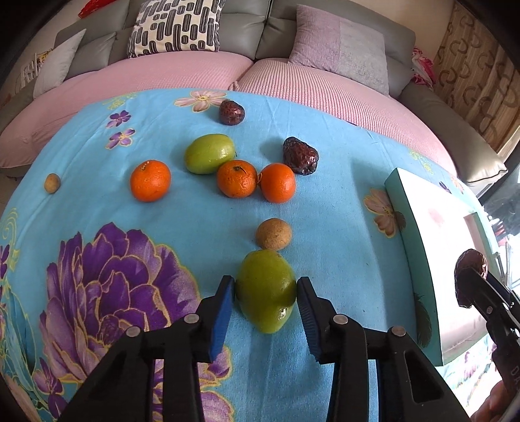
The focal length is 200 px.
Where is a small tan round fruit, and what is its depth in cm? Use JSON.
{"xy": [273, 233], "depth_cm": 14.1}
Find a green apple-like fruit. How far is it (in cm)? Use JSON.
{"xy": [212, 150], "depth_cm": 16.6}
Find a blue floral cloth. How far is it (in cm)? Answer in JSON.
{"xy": [93, 263], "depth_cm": 11.4}
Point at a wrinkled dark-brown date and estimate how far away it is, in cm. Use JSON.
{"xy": [300, 155], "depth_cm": 18.5}
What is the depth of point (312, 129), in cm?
26.0
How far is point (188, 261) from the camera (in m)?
0.137
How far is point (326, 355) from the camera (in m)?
0.064
